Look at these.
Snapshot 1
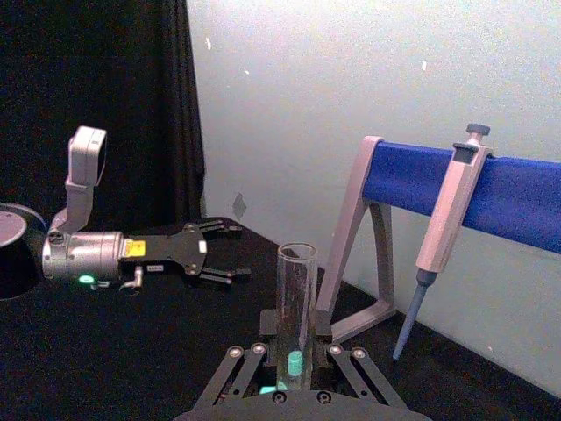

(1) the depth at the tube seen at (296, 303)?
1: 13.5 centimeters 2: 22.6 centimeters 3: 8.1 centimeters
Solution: 1: 13.5 centimeters
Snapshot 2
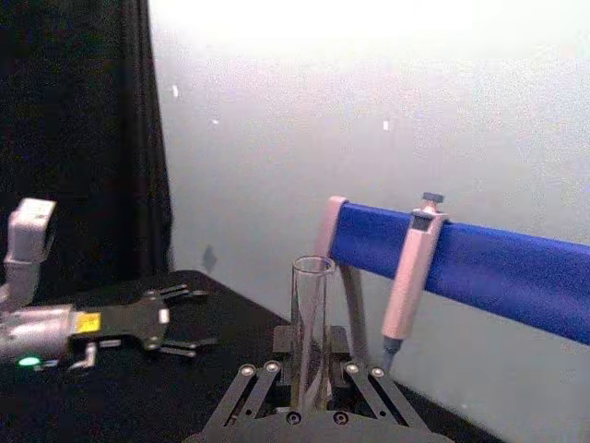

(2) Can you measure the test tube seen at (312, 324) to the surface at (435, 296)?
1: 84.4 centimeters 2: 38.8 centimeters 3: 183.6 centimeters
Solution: 2: 38.8 centimeters
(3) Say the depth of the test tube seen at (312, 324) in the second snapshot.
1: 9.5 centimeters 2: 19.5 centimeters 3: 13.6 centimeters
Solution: 3: 13.6 centimeters
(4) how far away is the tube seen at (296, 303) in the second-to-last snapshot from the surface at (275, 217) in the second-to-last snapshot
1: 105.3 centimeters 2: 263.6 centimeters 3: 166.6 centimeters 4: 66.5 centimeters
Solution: 4: 66.5 centimeters
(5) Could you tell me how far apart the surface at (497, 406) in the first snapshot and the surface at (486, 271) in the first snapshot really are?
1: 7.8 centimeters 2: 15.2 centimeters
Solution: 2: 15.2 centimeters
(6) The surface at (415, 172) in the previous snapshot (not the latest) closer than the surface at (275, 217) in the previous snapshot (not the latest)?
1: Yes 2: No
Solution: 1: Yes
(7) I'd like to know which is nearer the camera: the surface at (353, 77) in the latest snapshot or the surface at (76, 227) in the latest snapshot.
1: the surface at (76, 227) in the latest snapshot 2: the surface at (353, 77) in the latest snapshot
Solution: 2: the surface at (353, 77) in the latest snapshot
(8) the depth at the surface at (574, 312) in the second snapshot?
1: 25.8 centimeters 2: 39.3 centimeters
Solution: 1: 25.8 centimeters
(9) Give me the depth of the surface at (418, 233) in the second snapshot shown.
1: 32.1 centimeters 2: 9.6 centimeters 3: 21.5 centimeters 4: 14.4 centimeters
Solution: 1: 32.1 centimeters
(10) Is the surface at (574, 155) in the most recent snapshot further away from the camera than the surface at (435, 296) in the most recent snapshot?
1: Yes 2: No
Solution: 2: No
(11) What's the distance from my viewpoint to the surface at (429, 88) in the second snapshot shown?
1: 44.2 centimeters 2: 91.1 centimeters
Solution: 1: 44.2 centimeters
